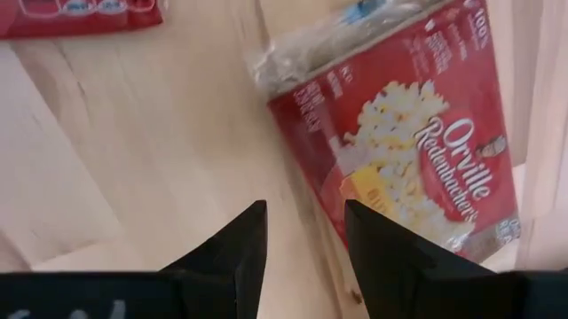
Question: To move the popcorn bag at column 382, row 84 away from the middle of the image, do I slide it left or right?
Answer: right

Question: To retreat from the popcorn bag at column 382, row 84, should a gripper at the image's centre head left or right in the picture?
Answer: left

